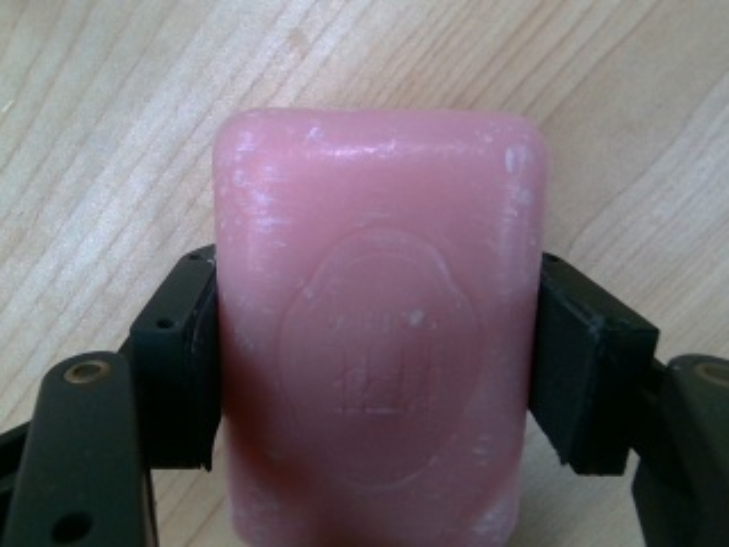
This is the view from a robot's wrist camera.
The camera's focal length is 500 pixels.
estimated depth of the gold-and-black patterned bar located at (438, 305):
Not in frame
